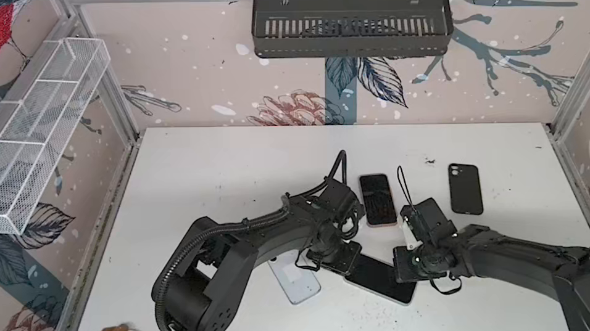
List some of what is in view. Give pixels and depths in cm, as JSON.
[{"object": "pink phone case", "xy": [380, 205], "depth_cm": 108.5}]
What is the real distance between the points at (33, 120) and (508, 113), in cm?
112.3
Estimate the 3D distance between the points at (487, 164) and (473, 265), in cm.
56.6
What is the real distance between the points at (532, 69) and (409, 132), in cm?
34.3
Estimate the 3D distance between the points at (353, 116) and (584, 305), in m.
0.845
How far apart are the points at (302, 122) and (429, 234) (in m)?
0.607
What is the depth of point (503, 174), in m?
1.134
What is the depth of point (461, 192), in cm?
110.5
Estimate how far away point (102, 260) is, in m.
0.992
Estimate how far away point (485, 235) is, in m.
0.689
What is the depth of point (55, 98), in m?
0.875
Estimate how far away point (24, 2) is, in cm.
86.3
